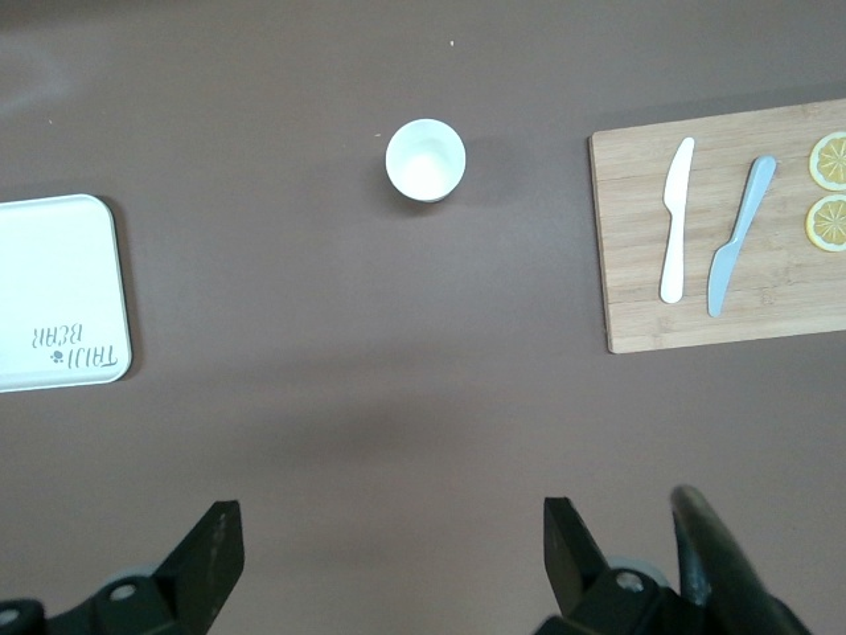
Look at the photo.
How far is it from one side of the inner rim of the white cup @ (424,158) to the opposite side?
6.7 cm
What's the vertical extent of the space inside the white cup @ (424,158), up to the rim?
7.3 cm
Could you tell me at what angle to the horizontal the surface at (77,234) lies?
1°
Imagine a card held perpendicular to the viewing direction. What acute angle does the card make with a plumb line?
84°
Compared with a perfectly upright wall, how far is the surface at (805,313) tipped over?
88°
